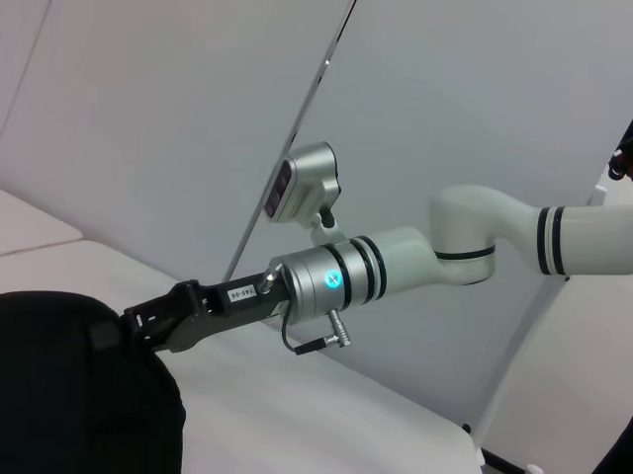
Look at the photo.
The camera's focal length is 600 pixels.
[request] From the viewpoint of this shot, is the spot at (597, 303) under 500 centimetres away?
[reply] Yes
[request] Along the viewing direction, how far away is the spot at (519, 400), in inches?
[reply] 95.1 inches
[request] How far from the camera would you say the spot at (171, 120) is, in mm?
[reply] 794 millimetres
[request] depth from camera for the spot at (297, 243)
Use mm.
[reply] 789 millimetres
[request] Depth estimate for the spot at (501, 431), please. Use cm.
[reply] 244.6 centimetres
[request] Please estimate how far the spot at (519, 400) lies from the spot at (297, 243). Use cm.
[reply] 194.3 centimetres
